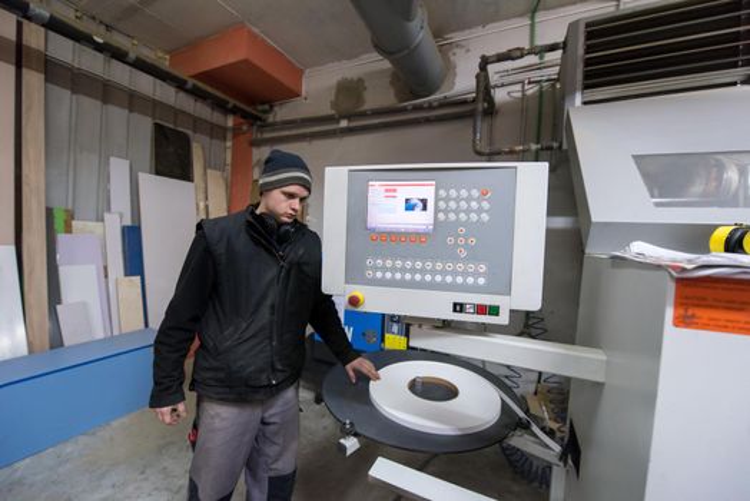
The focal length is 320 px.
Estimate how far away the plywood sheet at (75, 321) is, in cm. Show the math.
Edges: (70, 302), (79, 343)
Actual size ≈ 28.5 cm
Size in the image = √((79 − 70)² + (343 − 302)²) = 42 px
Depth = focal length × actual size / size in the image = 320 × 28.5 / 42 = 217.1 cm
